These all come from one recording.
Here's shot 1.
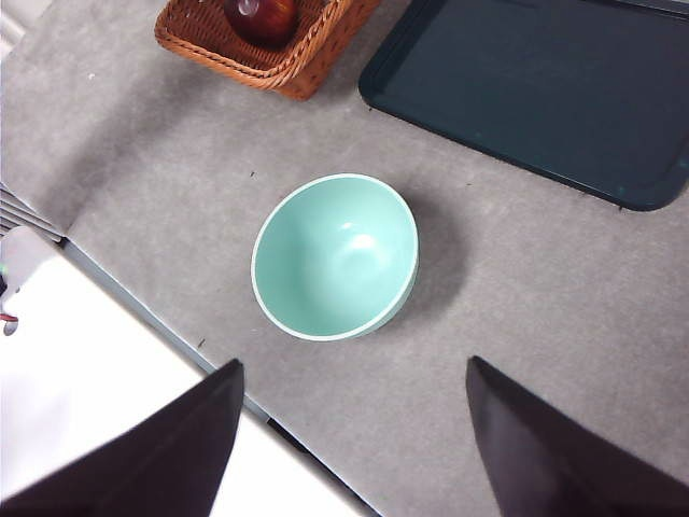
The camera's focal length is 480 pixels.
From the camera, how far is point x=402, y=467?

About 31.5 centimeters

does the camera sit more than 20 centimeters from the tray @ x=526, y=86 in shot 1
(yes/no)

Yes

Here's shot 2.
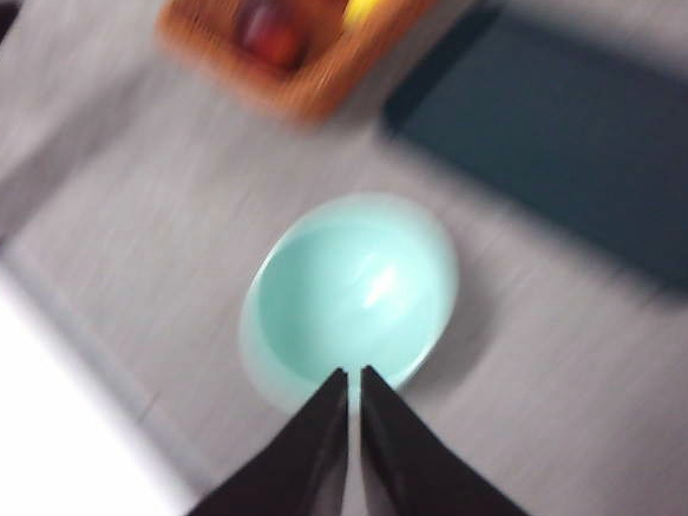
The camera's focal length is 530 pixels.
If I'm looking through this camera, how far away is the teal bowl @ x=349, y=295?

About 36.1 centimeters

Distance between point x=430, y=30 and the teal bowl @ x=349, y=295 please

About 25.7 centimeters

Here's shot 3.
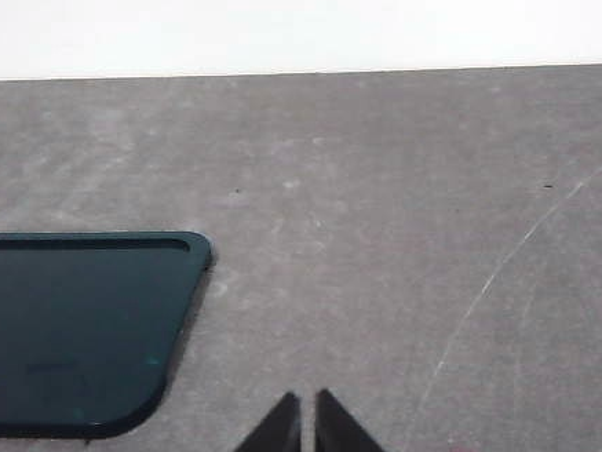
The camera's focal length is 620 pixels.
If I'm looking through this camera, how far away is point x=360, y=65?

About 68.3 centimeters

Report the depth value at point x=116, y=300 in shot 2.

About 41.6 centimeters

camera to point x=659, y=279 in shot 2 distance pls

About 31.8 centimeters

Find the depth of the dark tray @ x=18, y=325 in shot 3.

About 32.9 centimeters

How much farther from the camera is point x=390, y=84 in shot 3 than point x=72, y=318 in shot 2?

22.9 centimeters

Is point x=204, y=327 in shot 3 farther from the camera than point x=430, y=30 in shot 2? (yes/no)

No

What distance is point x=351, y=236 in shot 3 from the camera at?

About 39.7 centimeters

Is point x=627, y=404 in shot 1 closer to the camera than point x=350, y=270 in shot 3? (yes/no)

Yes

